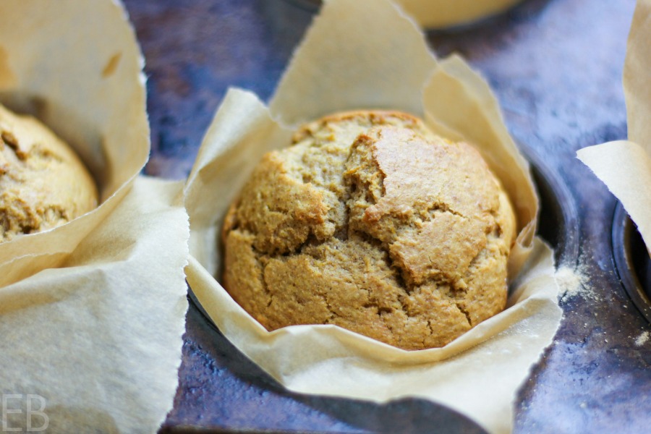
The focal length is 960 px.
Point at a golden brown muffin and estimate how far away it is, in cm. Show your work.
Location: (370, 233)
Endpoints: (225, 226), (511, 239)
Apparent size = sqrt((511 - 225)^2 + (239 - 226)^2) = 286 px
True size: about 6.3 cm
Distance = focal length * true size / apparent size = 960 * 6.3 / 286 = 21.1 cm
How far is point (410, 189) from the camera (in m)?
0.209
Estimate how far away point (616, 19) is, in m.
0.282
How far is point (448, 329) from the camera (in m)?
0.208
